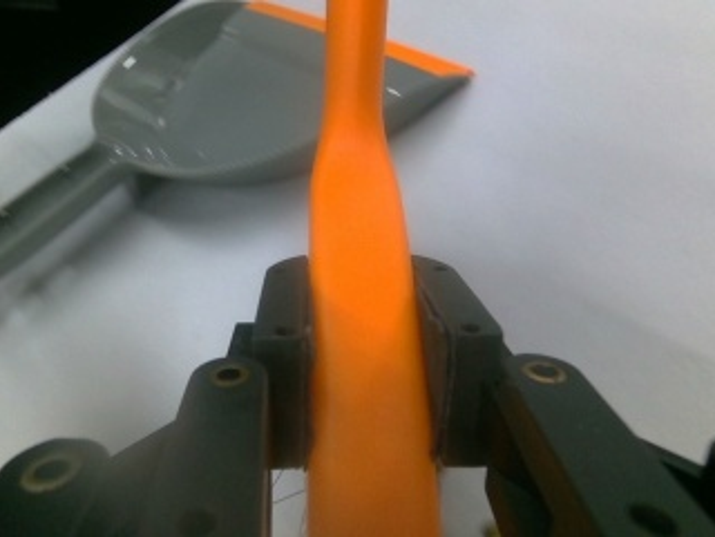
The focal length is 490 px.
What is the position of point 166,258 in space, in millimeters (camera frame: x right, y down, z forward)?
(-89, -5, 217)

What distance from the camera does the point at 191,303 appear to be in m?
0.20

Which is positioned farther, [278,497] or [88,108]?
[88,108]

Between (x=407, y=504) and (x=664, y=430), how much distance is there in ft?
0.33

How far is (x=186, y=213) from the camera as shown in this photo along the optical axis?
23.0cm

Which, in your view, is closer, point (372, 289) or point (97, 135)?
point (372, 289)

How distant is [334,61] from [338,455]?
0.07 meters

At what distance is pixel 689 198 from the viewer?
0.18 m

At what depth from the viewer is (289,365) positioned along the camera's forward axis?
2.95 inches

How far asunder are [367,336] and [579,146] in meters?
0.15

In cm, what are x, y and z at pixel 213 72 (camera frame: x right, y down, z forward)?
(-8.9, -12.1, 29.2)

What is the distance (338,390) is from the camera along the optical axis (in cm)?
8.1

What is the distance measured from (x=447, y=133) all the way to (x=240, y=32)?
0.565 feet

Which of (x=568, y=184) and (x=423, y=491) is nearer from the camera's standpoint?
(x=423, y=491)

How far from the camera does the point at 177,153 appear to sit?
0.26m

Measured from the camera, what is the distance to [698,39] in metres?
0.22

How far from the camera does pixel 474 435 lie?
0.261 ft

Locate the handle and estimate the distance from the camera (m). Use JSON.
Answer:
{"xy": [360, 224], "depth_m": 0.086}
